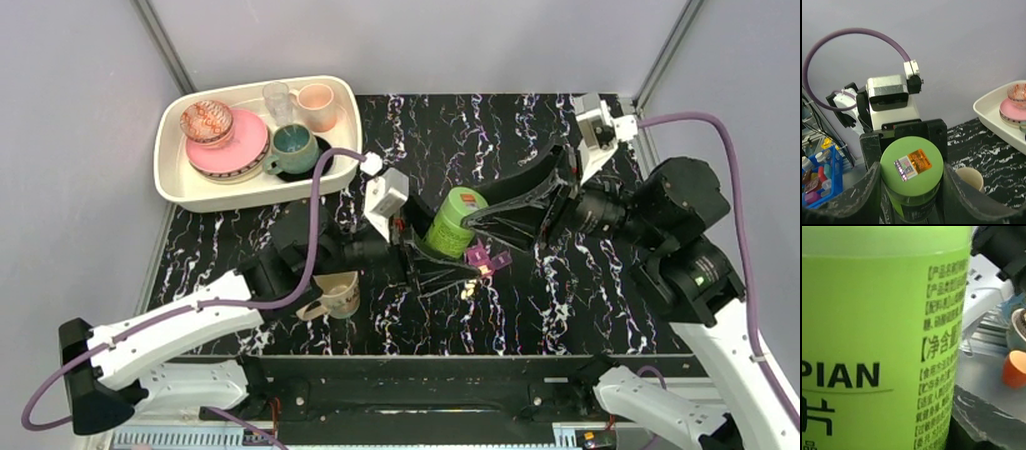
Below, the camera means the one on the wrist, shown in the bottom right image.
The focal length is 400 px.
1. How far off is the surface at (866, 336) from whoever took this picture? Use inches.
2.7 inches
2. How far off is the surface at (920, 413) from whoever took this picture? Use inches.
3.2 inches
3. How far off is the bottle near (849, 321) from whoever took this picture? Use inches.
2.6 inches
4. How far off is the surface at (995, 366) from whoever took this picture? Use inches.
33.4 inches
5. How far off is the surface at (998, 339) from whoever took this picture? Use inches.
36.4 inches
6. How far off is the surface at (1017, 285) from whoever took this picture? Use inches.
18.9 inches
